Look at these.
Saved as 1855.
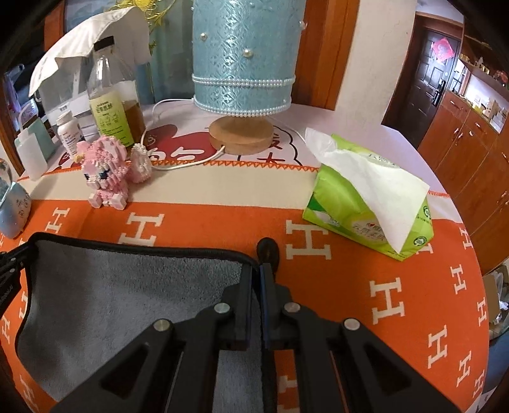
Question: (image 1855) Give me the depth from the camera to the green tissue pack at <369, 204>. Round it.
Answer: 13 centimeters

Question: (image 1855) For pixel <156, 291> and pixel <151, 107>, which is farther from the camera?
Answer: pixel <151, 107>

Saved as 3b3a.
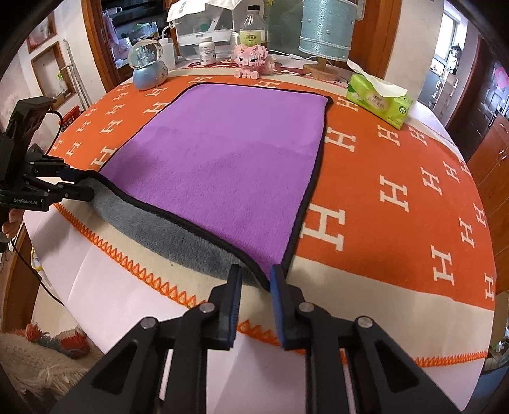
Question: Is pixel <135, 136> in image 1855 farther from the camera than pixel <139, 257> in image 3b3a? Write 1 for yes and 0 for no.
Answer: 1

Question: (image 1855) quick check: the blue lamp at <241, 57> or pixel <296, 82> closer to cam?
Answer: the blue lamp at <241, 57>

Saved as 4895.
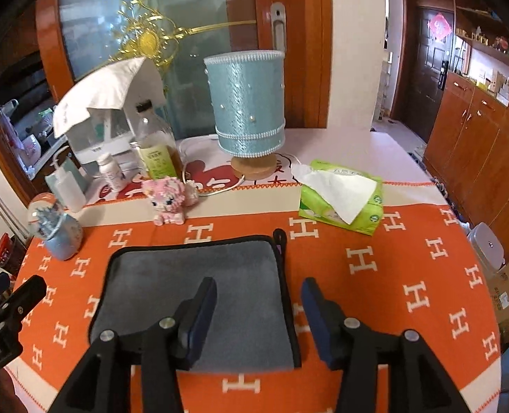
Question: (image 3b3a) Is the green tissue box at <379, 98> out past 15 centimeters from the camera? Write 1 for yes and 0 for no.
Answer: 1

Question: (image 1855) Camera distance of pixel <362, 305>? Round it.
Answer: 15 centimeters

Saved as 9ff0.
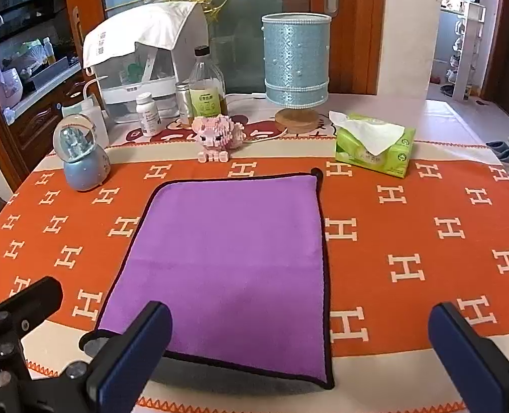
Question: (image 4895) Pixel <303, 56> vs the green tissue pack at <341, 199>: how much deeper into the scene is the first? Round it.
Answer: 17 centimeters

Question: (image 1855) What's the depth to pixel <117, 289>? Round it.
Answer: 13 centimeters

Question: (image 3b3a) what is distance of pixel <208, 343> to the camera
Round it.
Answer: 6 centimeters

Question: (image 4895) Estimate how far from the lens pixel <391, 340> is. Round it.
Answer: 6 centimeters

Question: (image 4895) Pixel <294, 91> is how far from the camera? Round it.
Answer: 52 centimeters

